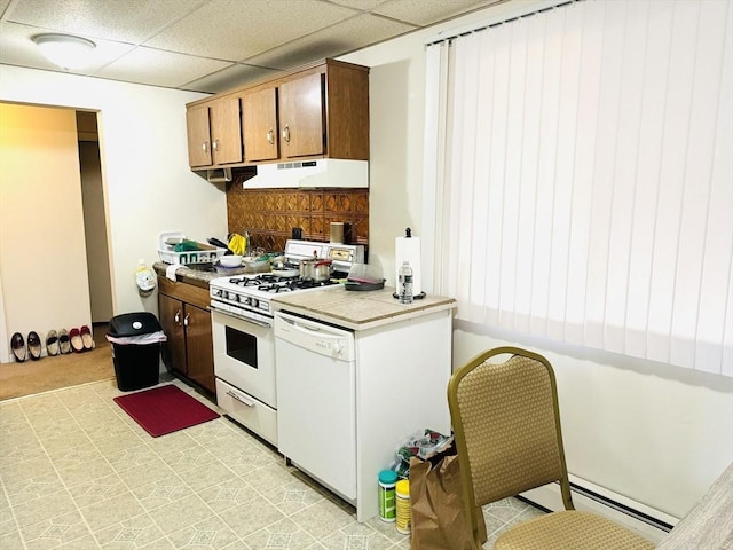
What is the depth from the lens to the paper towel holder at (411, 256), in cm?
268.9
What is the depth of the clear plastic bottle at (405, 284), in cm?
259.6
